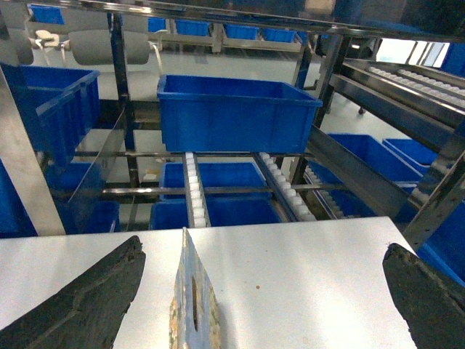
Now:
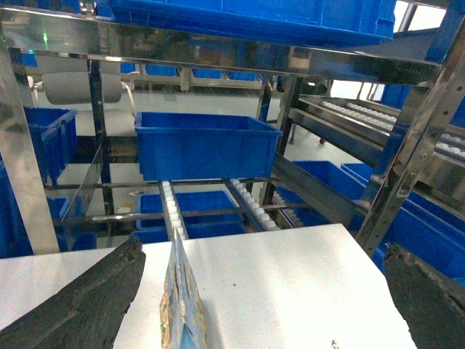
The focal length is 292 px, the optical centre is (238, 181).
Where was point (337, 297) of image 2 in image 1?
[381, 310]
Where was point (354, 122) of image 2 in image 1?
[408, 92]
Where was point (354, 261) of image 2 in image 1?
hidden
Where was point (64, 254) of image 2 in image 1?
[70, 237]
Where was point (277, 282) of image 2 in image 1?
[308, 287]
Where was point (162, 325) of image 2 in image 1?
[170, 334]
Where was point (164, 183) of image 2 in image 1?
[187, 155]
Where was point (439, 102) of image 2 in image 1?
out of view
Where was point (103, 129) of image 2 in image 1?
[127, 93]
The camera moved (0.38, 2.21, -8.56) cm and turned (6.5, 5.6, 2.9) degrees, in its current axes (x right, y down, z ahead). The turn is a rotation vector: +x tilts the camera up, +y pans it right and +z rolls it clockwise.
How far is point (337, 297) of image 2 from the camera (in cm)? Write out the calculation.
Match in image 1: (381, 310)
Lens distortion: small
With the camera's turn undone = (381, 310) rotated by (-6.5, -5.6, -2.9) degrees = (361, 338)
Shift in y = 338 - 297 = 41 px
Pixels from centre = 338 - 181 = 157 px
Depth = (focal length * move down - pixels from centre * move ahead) / shift = (292 * 2.21 - 157 * (-8.56)) / 41 = (645.32 - (-1343.92)) / 41 = 1989.24 / 41 = 48.5 cm
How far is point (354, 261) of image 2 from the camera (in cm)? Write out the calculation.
Match in image 1: hidden, so can't triangulate
Depth by eye: about 55.7 cm
